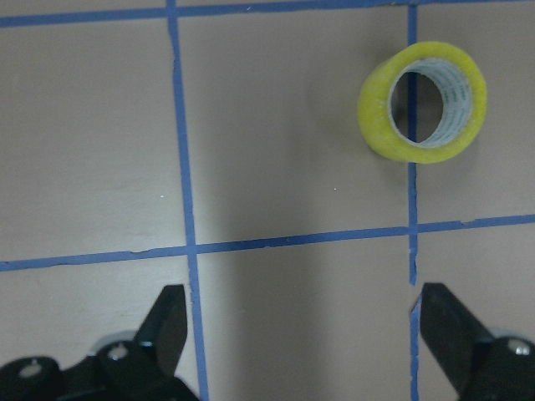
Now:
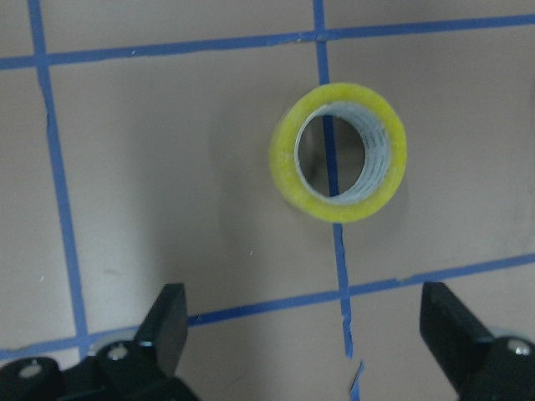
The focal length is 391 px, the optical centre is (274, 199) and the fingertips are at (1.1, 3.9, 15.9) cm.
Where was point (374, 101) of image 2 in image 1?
[461, 59]
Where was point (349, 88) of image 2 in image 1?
[441, 46]
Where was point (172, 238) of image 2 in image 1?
[269, 171]
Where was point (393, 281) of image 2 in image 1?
[457, 223]
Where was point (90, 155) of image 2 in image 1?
[207, 96]
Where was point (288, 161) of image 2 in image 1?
[382, 107]
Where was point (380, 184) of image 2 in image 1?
[460, 133]
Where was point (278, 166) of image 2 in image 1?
[373, 111]
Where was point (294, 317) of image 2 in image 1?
[367, 246]
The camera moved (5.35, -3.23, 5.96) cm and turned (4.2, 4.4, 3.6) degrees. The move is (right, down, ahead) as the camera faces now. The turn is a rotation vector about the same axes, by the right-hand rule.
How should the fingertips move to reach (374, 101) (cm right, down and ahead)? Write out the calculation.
In image 1: (461, 59)
Lens distortion: small
Corrected for the turn = (461, 59) rotated by (-4.2, -4.4, -3.6) degrees = (414, 85)
Disparity in x = 414 − 374 = 40 px
Pixels from centre = 414 − 274 = 140 px
Depth = (focal length × move right − pixels from centre × move ahead) ÷ disparity = (391 × 5.35 − 140 × 5.96) ÷ 40 = (2091.85 − 834.4) ÷ 40 = 1257.45 ÷ 40 = 31.4 cm
Right of the camera = (x − centre x) × depth ÷ focal length = (374 − 274) × 31.4 ÷ 391 = 8.0 cm
Down from the camera = (y − centre y) × depth ÷ focal length = (101 − 199) × 31.4 ÷ 391 = -7.9 cm
From the fingertips = (right, down, depth) − fingertips = (8.0, -7.9, 31.4) − (1.1, 3.9, 15.9) = (6.9, -11.8, 15.5) cm
Would closing now pinch that exact spot? no
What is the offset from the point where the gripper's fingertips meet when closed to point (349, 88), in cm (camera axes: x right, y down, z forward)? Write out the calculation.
In image 1: (441, 46)
Lens distortion: small
Corrected for the turn = (441, 46) rotated by (-4.2, -4.4, -3.6) degrees = (394, 73)
Disparity in x = 394 − 349 = 45 px
Pixels from centre = 394 − 274 = 120 px
Depth = (focal length × move right − pixels from centre × move ahead) ÷ disparity = (391 × 5.35 − 120 × 5.96) ÷ 45 = (2091.85 − 715.2) ÷ 45 = 1376.65 ÷ 45 = 30.6 cm
Right of the camera = (x − centre x) × depth ÷ focal length = (349 − 274) × 30.6 ÷ 391 = 5.9 cm
Down from the camera = (y − centre y) × depth ÷ focal length = (88 − 199) × 30.6 ÷ 391 = -8.7 cm
From the fingertips = (right, down, depth) − fingertips = (5.9, -8.7, 30.6) − (1.1, 3.9, 15.9) = (4.8, -12.6, 14.7) cm
Would closing now pinch that exact spot? no
